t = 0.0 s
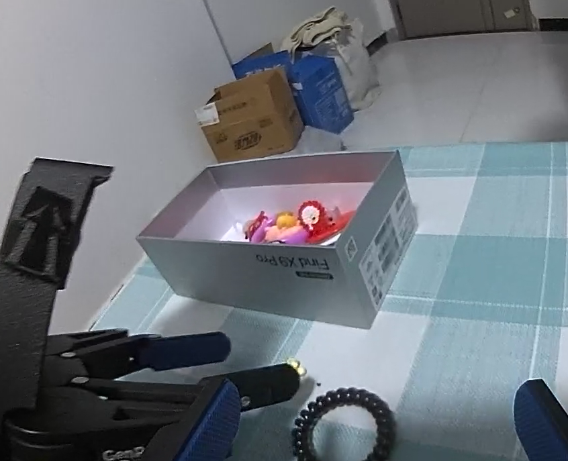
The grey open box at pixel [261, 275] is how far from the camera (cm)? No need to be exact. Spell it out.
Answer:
twenty-five centimetres
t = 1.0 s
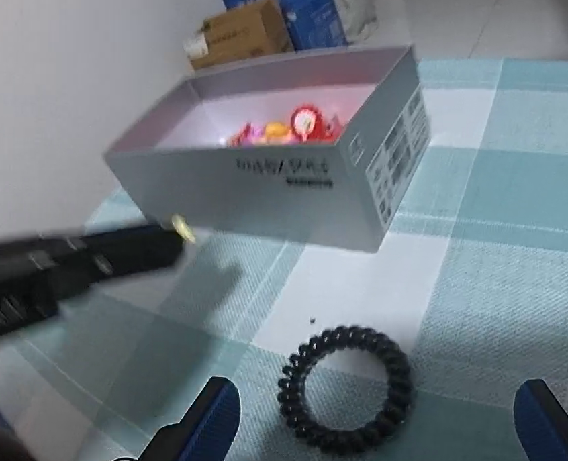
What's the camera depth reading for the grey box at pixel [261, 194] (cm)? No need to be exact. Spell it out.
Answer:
twenty centimetres
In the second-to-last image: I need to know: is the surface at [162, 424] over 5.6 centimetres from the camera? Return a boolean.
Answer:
true
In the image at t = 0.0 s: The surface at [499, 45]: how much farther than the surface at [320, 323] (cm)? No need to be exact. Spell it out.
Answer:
one hundred fifty-four centimetres
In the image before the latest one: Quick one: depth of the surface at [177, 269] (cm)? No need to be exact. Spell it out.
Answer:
thirty centimetres
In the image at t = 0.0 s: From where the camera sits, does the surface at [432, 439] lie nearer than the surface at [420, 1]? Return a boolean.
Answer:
true
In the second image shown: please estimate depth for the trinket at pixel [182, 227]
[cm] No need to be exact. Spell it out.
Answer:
seventeen centimetres
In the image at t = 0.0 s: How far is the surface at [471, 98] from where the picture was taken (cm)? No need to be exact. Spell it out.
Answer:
one hundred thirty-eight centimetres
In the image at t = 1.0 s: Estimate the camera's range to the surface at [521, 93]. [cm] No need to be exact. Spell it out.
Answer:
twenty-four centimetres
